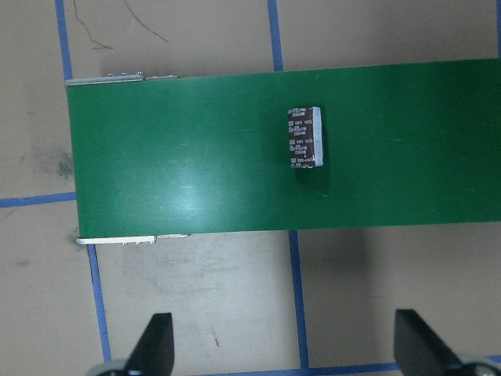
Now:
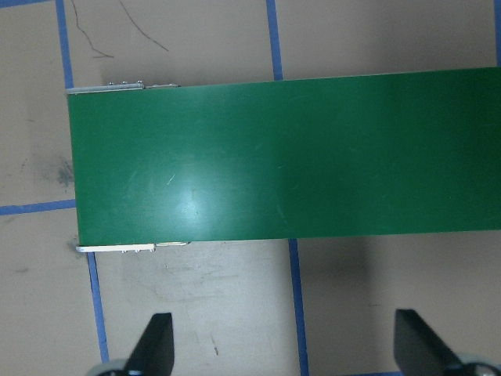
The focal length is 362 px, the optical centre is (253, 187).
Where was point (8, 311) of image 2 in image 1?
[9, 303]
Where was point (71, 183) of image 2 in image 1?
[71, 176]
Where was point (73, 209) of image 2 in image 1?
[74, 201]
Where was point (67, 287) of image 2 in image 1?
[68, 280]
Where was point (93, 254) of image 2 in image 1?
[94, 246]
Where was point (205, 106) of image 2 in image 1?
[205, 98]
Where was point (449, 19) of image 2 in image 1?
[451, 10]
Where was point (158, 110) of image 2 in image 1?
[158, 102]
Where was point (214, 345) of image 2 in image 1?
[215, 337]
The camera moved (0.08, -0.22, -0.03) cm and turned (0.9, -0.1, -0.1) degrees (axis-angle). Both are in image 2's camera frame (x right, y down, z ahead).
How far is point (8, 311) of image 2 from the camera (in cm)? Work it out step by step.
Same point in image 1: (9, 303)
Lens distortion: small
Without the rotation = (9, 303) rotated by (-0.9, 0.1, 0.1) degrees = (8, 309)
Parallax in y = 309 - 311 = -2 px, too small to triangulate
Depth by eye ~ 44.6 cm
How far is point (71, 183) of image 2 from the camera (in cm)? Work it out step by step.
Same point in image 1: (71, 176)
Lens distortion: small
Without the rotation = (71, 176) rotated by (-0.9, 0.1, 0.1) degrees = (72, 181)
Parallax in y = 181 - 183 = -2 px, too small to triangulate
Depth by eye ~ 43.1 cm
